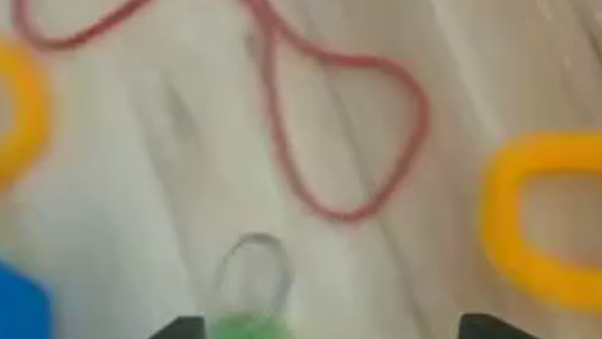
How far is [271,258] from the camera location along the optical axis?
0.198 meters

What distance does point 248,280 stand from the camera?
7.78 inches

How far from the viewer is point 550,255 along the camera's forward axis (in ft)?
0.605

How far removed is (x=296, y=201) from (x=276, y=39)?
4.6 cm

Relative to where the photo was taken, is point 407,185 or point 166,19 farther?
point 166,19

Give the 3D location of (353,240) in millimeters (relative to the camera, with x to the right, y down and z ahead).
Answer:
(14, 19, 195)

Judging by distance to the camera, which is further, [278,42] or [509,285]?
[278,42]

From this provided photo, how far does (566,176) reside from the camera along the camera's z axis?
18.7 centimetres

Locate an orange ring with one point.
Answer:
(598, 217)

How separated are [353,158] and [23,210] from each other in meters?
0.098

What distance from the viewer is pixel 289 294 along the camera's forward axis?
0.640ft

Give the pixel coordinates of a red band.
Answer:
(260,10)

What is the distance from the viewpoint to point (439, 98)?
197 millimetres

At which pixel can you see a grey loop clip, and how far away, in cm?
(253, 278), 19.7 cm

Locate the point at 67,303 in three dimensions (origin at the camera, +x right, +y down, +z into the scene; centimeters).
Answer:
(-6.7, 3.8, 20.6)

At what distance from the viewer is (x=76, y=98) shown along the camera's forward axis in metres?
0.217

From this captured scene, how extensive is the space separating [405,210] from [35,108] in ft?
0.367

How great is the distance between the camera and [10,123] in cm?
21.8

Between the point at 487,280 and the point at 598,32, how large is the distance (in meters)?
0.069

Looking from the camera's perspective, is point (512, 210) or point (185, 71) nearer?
point (512, 210)
